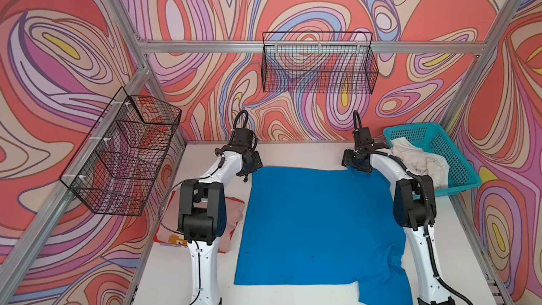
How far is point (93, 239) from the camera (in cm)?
72.8
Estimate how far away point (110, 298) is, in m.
0.786
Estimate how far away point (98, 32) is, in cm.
75.7
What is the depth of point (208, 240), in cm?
59.7
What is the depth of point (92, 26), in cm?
73.4
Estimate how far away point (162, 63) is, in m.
0.985
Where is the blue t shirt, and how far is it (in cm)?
(343, 226), 96.3 cm
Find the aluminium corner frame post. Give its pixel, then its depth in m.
(159, 85), 1.030 m
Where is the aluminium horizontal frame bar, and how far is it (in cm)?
(261, 47), 89.3 cm
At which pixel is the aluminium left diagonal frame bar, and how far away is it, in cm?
(47, 230), 56.4 cm
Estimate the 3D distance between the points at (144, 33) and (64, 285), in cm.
78.3
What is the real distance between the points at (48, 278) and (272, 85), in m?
0.879
